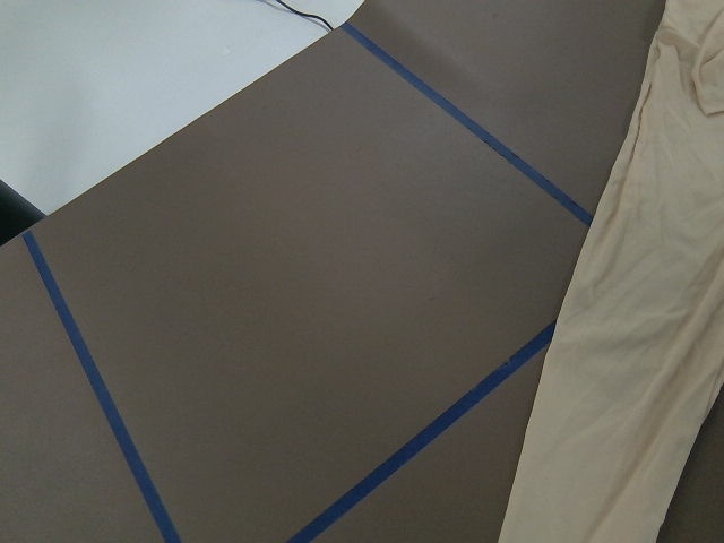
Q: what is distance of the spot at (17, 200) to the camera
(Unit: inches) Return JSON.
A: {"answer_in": 23.4}
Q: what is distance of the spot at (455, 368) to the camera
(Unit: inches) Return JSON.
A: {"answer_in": 15.7}
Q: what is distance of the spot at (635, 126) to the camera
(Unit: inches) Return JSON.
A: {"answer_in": 18.4}
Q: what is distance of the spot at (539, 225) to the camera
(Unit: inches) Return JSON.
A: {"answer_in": 17.4}
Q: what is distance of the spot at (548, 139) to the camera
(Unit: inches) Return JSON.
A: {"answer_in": 18.9}
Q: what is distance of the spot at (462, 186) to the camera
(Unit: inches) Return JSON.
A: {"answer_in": 18.6}
